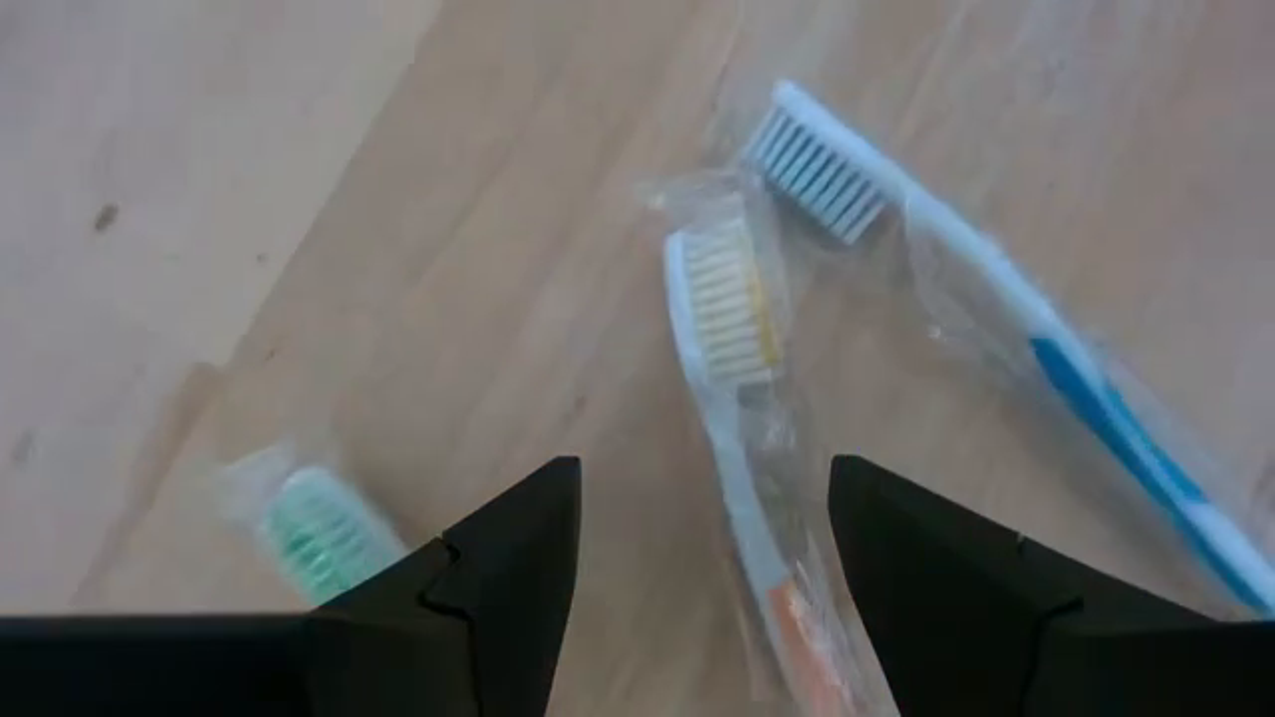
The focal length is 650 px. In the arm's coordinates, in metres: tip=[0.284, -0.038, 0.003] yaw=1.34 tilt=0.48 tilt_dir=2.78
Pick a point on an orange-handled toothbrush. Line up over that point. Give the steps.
Orange-handled toothbrush: at (742, 431)
Going straight down, the gripper lands at: (695, 475)
Gap right in the picture ~ 0.008 m
Gap up in the picture ~ 0.008 m
Picture right, in the arm's axes = (cos(yaw), sin(yaw)) = (cos(1.34), sin(1.34)) = (0.229, 0.973)
Picture up, in the arm's axes = (-sin(yaw), cos(yaw)) = (-0.973, 0.229)
Move = gap right * picture right + gap up * picture up = 0.008 * (0.229, 0.973) + 0.008 * (-0.973, 0.229) = (-0.006, 0.010) m
Target = tip + move = (0.284, -0.038) + (-0.006, 0.010) = (0.278, -0.028) m
Length of the move = sqrt((-0.006)**2 + 0.010**2) = 0.012 m
Lined up already (within 0.02 m)? 0.012 < 0.02, so yes
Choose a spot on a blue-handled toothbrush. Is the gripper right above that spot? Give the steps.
Blue-handled toothbrush: at (1084, 391)
Going straight down, the gripper lands at: (695, 475)
Gap right in the picture ~ 0.070 m
Gap up in the picture ~ 0.014 m
Picture right, in the arm's axes = (cos(yaw), sin(yaw)) = (cos(1.34), sin(1.34)) = (0.229, 0.973)
Picture up, in the arm's axes = (-sin(yaw), cos(yaw)) = (-0.973, 0.229)
Move = gap right * picture right + gap up * picture up = 0.070 * (0.229, 0.973) + 0.014 * (-0.973, 0.229) = (0.002, 0.071) m
Target = tip + move = (0.284, -0.038) + (0.002, 0.071) = (0.286, 0.033) m
Length of the move = sqrt(0.002**2 + 0.071**2) = 0.071 m
Lined up (within 0.02 m)? 0.071 >= 0.02, so no
